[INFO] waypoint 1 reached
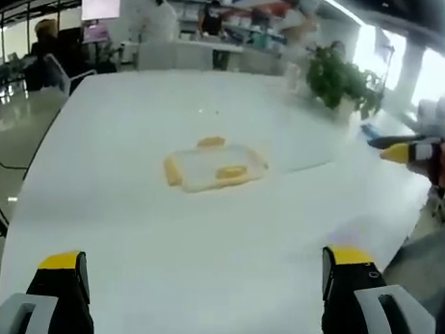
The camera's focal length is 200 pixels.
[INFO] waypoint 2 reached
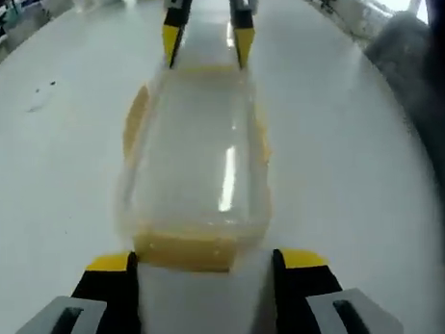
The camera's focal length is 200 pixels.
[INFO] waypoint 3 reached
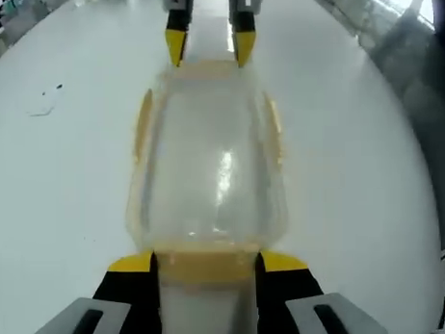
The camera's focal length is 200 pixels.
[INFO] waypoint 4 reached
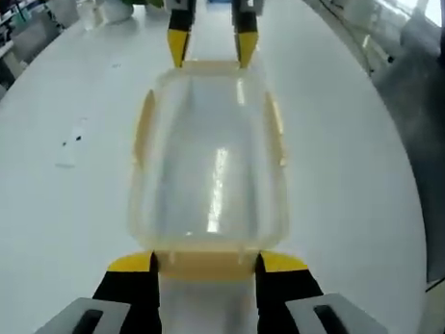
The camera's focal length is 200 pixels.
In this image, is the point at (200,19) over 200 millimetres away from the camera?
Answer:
yes
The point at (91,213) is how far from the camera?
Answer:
around 221 millimetres
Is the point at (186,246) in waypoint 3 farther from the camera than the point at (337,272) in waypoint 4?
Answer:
no
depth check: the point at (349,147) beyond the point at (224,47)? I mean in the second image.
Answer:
no
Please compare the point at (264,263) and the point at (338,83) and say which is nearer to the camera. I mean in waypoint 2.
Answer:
the point at (264,263)
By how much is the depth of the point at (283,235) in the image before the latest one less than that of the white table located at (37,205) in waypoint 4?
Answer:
62 millimetres
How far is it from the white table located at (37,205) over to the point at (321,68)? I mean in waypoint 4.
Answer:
around 596 millimetres
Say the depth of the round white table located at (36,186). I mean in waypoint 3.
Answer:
around 153 millimetres
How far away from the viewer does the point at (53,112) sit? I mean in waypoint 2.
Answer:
around 190 millimetres
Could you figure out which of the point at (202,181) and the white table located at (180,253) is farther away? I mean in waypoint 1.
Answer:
the point at (202,181)
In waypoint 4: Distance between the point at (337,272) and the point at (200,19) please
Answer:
around 665 millimetres
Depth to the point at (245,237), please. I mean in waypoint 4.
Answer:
around 190 millimetres
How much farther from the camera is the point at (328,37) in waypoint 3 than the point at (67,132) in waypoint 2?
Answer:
160 millimetres
